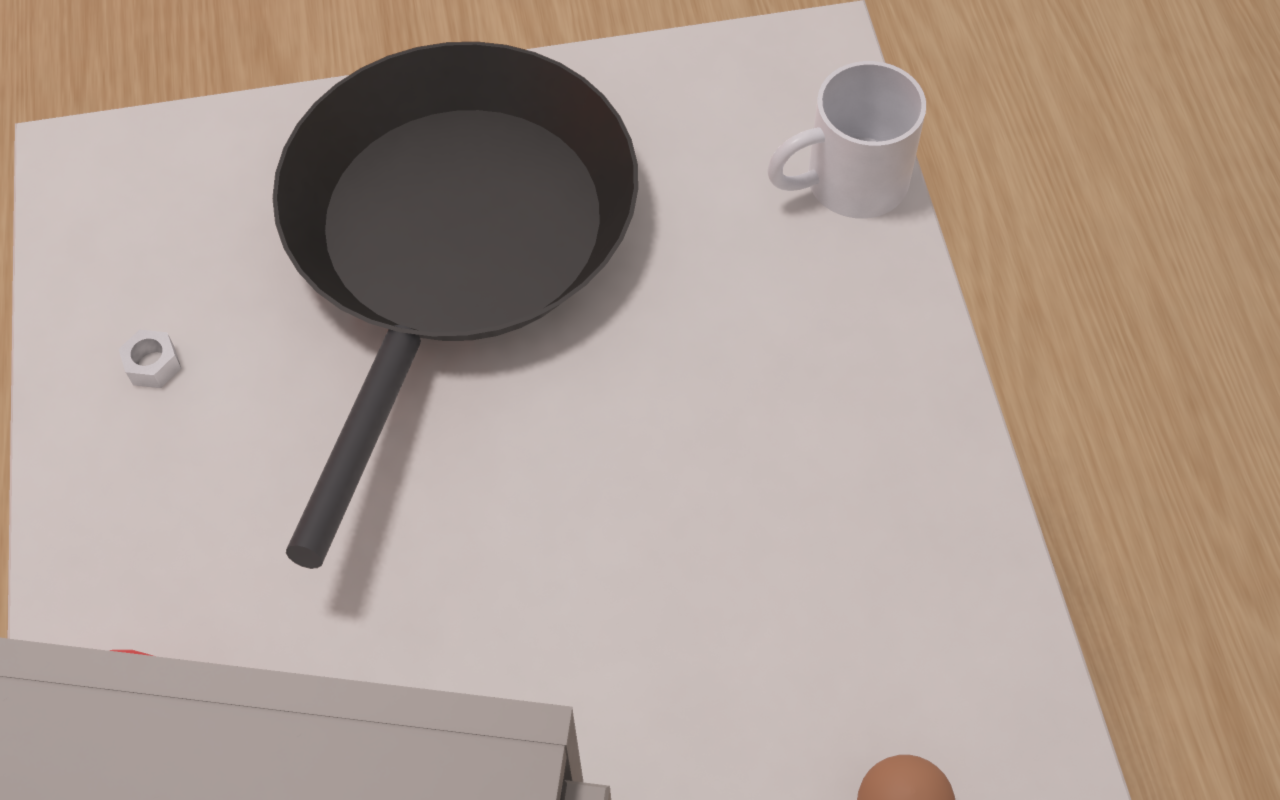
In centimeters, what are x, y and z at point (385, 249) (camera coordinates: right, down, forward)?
(-17.1, -10.1, 107.3)

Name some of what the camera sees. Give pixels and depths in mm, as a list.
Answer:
- mug (848, 161): 1036 mm

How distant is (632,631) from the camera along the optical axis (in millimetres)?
942

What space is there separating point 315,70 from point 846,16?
134.2cm

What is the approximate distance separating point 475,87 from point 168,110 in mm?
221

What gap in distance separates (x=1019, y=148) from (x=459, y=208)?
1361mm

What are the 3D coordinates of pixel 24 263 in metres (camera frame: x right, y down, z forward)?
(-0.414, -0.092, 1.076)

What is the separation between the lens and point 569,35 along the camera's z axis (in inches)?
93.35

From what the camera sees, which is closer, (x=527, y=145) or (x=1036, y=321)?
(x=527, y=145)

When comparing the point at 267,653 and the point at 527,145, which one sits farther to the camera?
the point at 527,145

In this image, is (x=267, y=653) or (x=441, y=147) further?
(x=441, y=147)

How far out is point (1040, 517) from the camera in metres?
1.978

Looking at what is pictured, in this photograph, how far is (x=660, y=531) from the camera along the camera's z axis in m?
0.973

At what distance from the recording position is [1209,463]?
201.2 cm

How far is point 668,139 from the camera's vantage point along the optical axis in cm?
112.1

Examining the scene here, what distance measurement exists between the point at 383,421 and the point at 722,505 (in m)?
0.212

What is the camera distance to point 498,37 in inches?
93.34

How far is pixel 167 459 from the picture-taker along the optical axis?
1.002 metres
